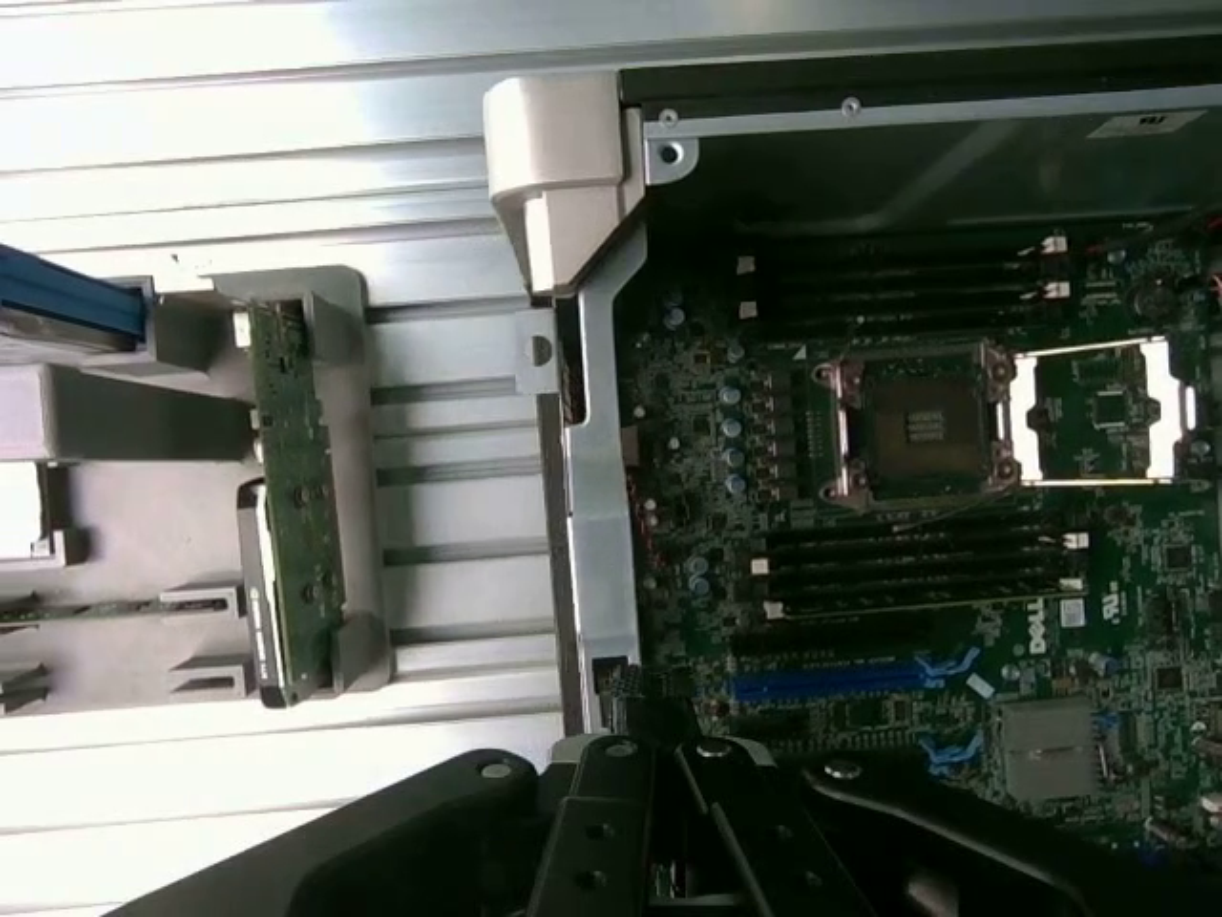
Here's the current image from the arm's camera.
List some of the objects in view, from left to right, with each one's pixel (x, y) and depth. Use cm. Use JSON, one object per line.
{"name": "blue plastic part", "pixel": [29, 283], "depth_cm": 25.8}
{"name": "gray rectangular box", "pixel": [48, 411], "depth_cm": 22.3}
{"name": "green circuit board card", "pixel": [298, 518], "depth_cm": 30.8}
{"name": "blue plastic part", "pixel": [904, 675], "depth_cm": 35.4}
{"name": "blue plastic part", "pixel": [942, 761], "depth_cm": 34.9}
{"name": "green computer motherboard", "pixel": [949, 503], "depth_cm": 35.3}
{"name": "blue plastic part", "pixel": [949, 669], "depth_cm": 34.7}

